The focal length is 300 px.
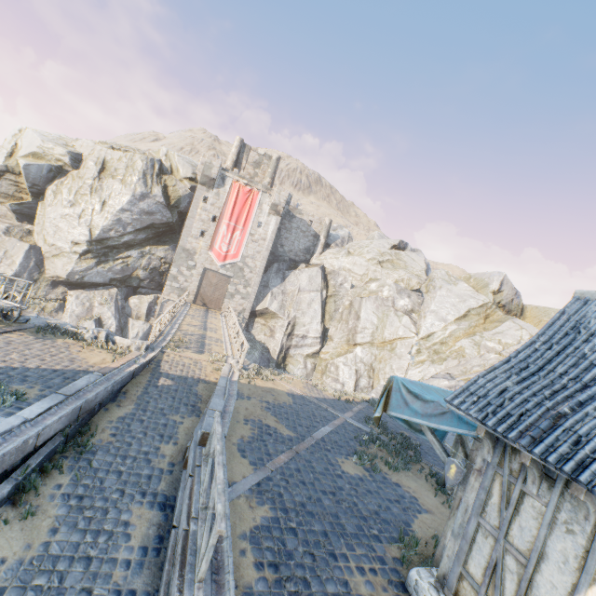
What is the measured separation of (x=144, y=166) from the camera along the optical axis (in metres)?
29.8

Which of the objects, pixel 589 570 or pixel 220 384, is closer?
pixel 589 570

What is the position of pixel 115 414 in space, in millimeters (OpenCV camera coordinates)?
(-5613, 3585, 9141)

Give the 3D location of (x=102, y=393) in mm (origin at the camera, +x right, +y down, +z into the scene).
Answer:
(-5723, 2800, 8742)

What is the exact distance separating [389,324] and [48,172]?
119 feet

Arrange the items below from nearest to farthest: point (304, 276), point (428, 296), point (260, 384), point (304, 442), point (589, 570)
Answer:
point (589, 570)
point (304, 442)
point (260, 384)
point (428, 296)
point (304, 276)

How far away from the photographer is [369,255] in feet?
115

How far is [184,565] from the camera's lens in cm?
455

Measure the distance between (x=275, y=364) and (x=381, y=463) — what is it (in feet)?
69.9

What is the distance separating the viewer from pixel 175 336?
16.6m

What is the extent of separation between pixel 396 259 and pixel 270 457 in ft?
105

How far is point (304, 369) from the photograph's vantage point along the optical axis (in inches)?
1202

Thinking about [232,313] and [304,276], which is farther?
[304,276]

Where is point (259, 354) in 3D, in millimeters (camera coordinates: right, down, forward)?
(-4016, 5855, 30969)

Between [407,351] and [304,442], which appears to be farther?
[407,351]

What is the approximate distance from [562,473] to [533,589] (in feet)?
5.81

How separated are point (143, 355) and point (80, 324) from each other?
19.2 meters

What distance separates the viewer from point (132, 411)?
9.55 m

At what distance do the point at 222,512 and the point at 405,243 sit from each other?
42421 millimetres

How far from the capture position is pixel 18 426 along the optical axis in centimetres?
612

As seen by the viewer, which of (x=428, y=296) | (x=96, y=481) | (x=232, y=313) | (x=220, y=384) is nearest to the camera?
(x=96, y=481)

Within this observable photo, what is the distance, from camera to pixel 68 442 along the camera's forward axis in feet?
25.3

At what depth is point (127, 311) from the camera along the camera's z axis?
96.8ft
